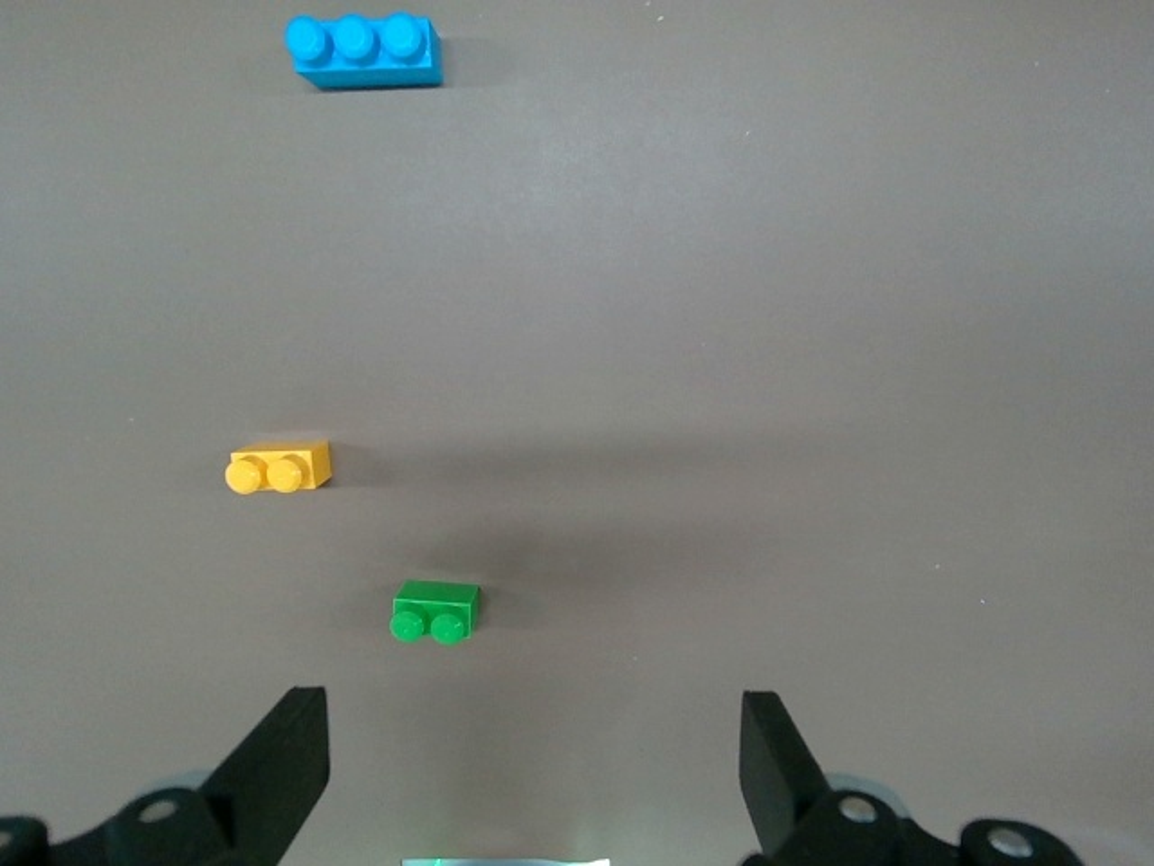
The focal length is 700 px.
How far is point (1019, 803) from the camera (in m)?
0.64
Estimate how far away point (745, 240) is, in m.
0.53
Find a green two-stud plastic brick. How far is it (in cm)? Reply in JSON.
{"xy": [435, 608], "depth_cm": 55.6}
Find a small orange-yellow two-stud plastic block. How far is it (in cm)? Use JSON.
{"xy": [285, 468], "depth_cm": 52.1}
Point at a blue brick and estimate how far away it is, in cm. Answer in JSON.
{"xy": [350, 53], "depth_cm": 46.0}
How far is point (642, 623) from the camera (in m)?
0.60
